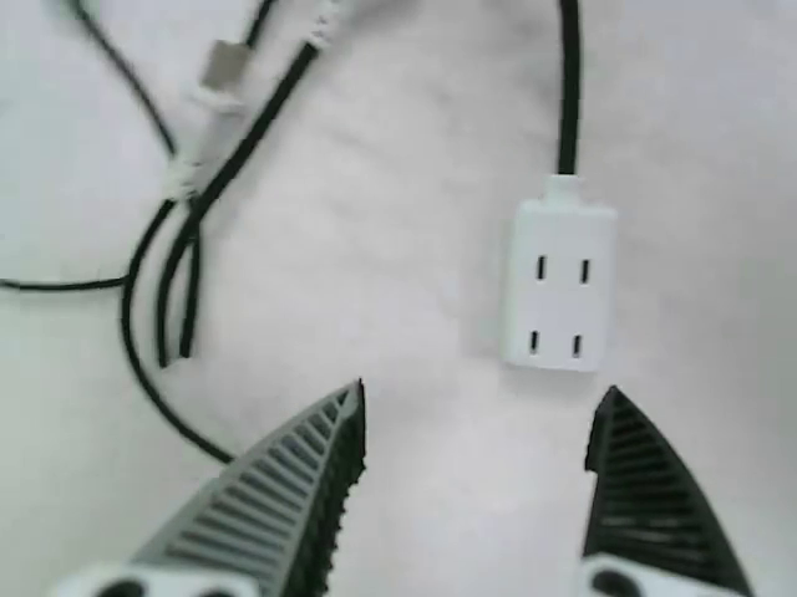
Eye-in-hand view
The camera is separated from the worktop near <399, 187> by eighteen centimetres.
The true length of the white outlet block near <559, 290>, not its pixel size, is six centimetres.
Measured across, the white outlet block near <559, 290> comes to three centimetres.
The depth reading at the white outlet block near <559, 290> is eighteen centimetres.
